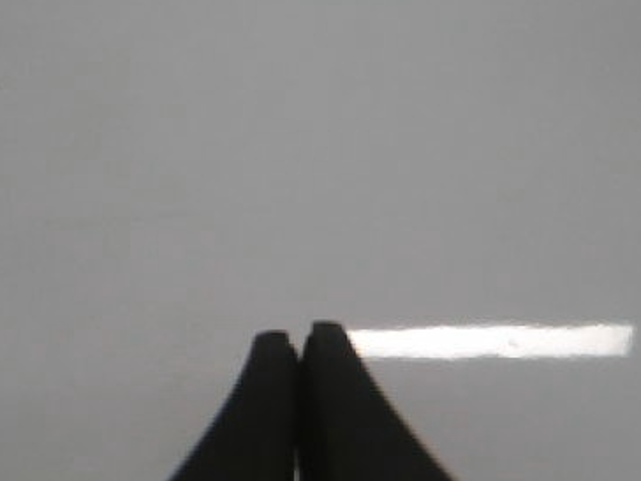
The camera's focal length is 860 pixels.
Going straight from the surface at [32, 270] to the surface at [307, 53] covers 4.5in.
The surface at [539, 458] and the surface at [18, 400] are 6.3in apart.
The estimated distance from the surface at [182, 288] to the surface at [504, 162] is 4.3in.
From the viewpoint of this photo, the surface at [18, 400] is 10.9in away.
From the lens, the surface at [32, 270] is about 11.0in away.
